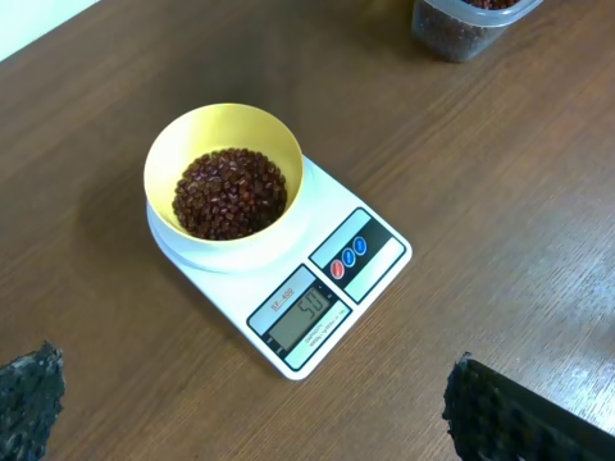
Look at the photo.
<question>How big is the sideways gap from the hand to the small round pale-yellow plastic bowl seen at (160, 167), and which way, in millimetres? Return JSON. Positive means right.</question>
<answer>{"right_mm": -78}</answer>
<question>How far off is the small white rectangular digital scale seen at (327, 192) from the hand's fingertips, in millimetres? Return JSON.</question>
<answer>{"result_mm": 288}</answer>
<question>What is the depth gap between the gripper fingertips and the grey display seen at (299, 314), along the approach direction only, in millimetres? Return JSON.</question>
<answer>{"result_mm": 197}</answer>
<question>Quick one: is the grey display seen at (299, 314) leftward of the tool tip? Return JSON.</question>
<answer>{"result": false}</answer>
<question>Teleop check — nudging the hand 300 millimetres forward, would it still be short of the small round pale-yellow plastic bowl seen at (160, 167)? Return JSON.</question>
<answer>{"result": false}</answer>
